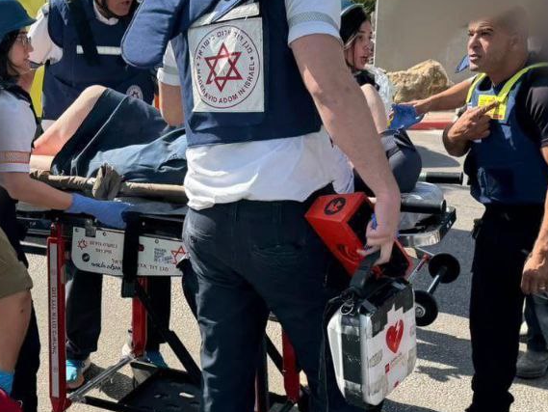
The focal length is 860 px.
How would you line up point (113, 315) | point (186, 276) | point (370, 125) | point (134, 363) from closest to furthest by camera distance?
point (370, 125) → point (186, 276) → point (134, 363) → point (113, 315)

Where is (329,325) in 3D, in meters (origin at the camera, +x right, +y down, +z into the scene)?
(0.15, 0.31, 2.29)

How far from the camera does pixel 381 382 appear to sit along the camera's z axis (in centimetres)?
233

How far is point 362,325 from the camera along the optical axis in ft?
7.32

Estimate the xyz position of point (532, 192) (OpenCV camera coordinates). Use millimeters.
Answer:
(960, -53, 3237)

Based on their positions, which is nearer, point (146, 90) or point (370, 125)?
point (370, 125)

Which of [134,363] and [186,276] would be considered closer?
[186,276]

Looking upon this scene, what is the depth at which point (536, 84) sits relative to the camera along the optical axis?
3.12 m

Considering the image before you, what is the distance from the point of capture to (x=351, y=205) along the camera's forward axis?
234cm

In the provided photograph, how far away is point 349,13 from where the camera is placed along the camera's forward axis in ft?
12.9

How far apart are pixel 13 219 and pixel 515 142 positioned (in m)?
1.85

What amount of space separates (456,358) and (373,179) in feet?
8.39

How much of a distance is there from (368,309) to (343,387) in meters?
0.23

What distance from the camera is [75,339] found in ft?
12.7

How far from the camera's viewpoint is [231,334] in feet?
8.45

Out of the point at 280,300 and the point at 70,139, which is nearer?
the point at 280,300

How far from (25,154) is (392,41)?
12.8 meters

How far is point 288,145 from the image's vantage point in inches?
92.7

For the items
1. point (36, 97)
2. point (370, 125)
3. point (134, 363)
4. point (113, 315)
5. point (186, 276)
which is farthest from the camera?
point (36, 97)

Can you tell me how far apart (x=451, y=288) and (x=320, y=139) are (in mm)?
3505

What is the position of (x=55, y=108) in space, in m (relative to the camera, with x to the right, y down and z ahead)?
(-1.11, -0.49, 4.31)

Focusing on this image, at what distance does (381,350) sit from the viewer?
7.58 feet

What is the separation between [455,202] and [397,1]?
7415 mm
